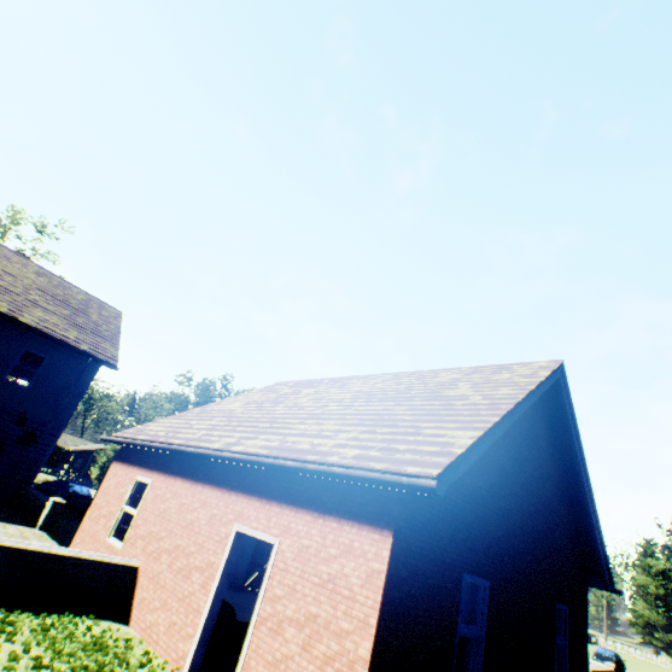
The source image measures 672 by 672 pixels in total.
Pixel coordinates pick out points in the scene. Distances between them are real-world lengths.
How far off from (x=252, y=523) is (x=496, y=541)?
4.42 m

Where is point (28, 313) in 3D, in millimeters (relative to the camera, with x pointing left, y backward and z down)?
(14081, -17649, -955)

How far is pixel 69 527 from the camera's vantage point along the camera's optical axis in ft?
58.0

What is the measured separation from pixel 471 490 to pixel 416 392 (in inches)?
124

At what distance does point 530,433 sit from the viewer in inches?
356

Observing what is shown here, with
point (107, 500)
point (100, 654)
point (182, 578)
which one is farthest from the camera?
point (107, 500)

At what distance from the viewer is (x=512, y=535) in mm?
7532

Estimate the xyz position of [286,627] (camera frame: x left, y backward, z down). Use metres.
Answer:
(0.65, -5.05, 3.93)

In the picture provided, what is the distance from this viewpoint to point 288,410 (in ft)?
33.8

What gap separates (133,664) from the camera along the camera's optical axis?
18.0ft

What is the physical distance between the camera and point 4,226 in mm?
28132

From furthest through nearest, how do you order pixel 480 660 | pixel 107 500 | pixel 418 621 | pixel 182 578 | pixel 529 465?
pixel 107 500, pixel 529 465, pixel 182 578, pixel 480 660, pixel 418 621

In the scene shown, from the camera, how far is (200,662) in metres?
5.90

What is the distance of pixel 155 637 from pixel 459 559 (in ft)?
17.7

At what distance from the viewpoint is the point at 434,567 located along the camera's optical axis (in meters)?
5.39

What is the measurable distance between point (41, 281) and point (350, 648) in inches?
938

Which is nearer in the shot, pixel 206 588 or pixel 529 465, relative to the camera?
pixel 206 588

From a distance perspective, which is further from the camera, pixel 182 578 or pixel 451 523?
pixel 182 578

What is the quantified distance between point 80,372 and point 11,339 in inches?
117

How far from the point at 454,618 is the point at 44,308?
21545 millimetres

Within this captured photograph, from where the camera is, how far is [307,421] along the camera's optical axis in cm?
863

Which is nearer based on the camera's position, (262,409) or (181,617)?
(181,617)

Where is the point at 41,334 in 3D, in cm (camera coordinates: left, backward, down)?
(1316, -1722, 4)
